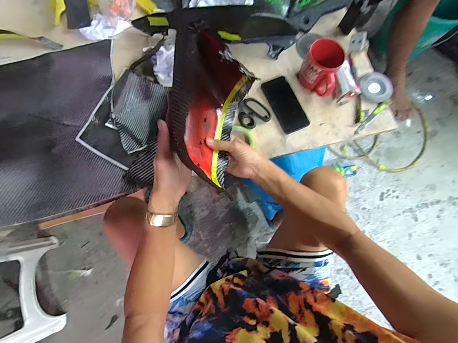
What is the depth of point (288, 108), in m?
0.590
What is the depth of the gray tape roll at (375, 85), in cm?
61.9
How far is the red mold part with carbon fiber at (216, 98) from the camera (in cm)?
38.9
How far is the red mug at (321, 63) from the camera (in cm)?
56.9
